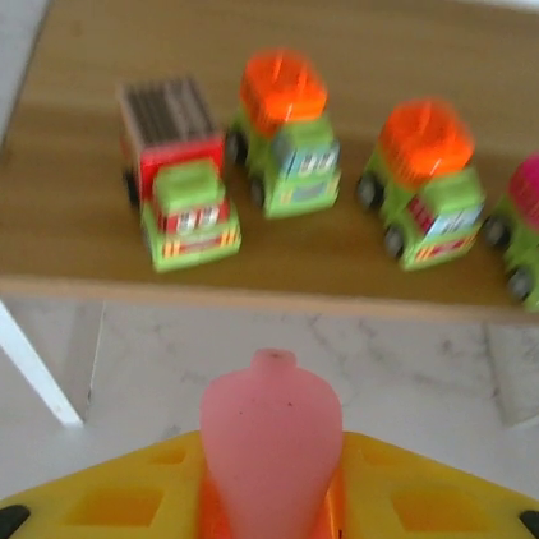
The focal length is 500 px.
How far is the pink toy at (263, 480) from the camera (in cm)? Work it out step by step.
True size ≈ 1.9 cm
Endpoints: (212, 480), (330, 481)
Size in the image = √((330 − 212)² + (481 − 480)²) = 118 px
Distance from the camera = focal length × true size ÷ size in the image = 500 × 1.9 ÷ 118 = 8.1 cm
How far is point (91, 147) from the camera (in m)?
0.188
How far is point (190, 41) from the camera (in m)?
0.224
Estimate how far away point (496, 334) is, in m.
0.364
